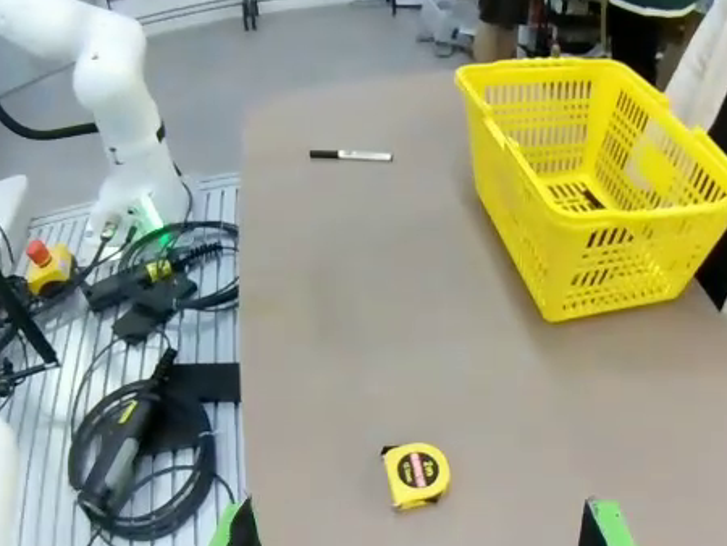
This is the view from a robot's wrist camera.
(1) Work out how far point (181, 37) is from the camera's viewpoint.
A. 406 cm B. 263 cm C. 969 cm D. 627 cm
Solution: A.
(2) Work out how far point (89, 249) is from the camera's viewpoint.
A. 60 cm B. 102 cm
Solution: B.
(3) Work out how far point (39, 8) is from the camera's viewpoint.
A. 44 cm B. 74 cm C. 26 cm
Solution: B.
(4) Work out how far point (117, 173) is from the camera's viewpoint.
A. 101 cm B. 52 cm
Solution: A.
